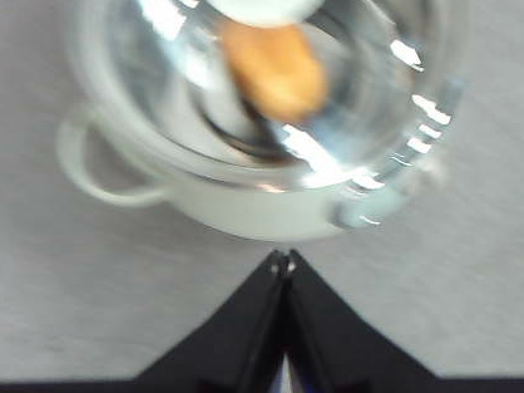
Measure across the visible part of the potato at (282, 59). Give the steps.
Actual size ≈ 5.8 cm
Opposite edges: (237, 85), (308, 45)
Size in pixels = √((308 − 237)² + (85 − 45)²) = 81 px
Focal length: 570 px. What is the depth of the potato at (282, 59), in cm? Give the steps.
Distance = focal length × actual size / size in pixels = 570 × 5.8 / 81 = 40.8 cm
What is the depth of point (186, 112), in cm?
41.7
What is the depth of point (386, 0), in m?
0.427
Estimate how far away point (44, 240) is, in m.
0.448
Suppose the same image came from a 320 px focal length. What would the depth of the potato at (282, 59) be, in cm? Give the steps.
Distance = focal length × actual size / size in pixels = 320 × 5.8 / 81 = 22.9 cm
